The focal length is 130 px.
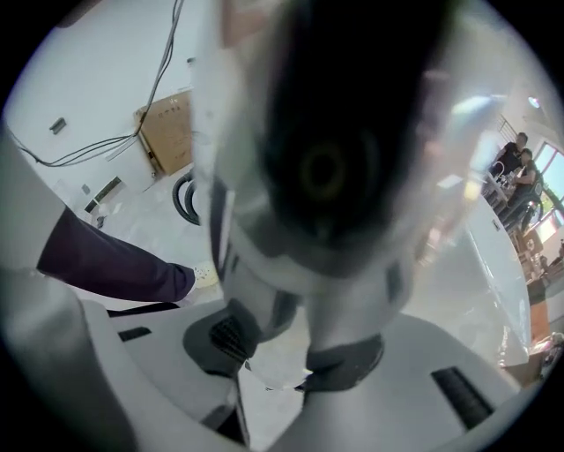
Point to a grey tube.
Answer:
[339,274]

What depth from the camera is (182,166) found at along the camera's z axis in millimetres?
1032

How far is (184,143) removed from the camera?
909mm

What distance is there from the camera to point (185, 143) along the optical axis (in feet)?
3.002

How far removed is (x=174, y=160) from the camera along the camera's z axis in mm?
936

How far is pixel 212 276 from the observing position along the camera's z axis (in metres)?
0.545

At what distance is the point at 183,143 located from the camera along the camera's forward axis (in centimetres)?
90.2

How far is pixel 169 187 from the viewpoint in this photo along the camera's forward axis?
0.903 metres

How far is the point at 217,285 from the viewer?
561mm
